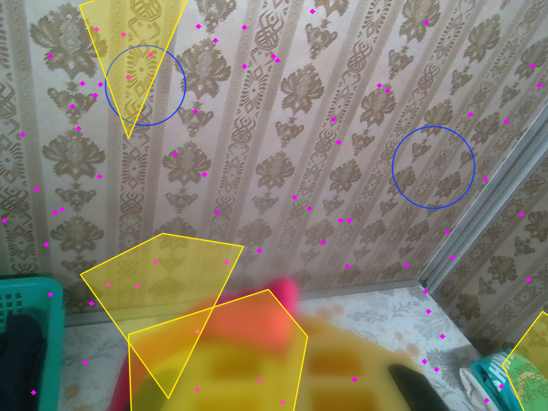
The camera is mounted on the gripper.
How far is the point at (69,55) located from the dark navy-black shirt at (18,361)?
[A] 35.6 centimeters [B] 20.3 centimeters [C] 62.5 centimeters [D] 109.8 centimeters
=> A
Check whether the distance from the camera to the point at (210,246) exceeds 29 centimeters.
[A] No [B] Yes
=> B
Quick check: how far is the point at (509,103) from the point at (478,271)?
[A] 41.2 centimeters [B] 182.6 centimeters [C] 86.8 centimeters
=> A
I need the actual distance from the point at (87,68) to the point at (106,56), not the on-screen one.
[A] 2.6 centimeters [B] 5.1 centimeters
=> A
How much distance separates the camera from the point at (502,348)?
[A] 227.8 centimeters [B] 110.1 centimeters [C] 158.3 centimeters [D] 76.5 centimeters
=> D
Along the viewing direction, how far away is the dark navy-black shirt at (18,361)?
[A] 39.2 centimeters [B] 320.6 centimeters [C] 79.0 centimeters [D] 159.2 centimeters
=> A
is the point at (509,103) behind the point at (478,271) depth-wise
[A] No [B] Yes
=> A
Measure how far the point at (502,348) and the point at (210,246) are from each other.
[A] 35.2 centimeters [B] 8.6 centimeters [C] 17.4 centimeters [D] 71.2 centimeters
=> D
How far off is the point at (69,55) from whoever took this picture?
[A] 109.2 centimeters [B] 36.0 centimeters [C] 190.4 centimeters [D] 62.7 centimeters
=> B
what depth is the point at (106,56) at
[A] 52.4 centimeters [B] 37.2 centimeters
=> B
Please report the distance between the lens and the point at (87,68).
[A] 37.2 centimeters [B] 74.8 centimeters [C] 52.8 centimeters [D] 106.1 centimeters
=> A
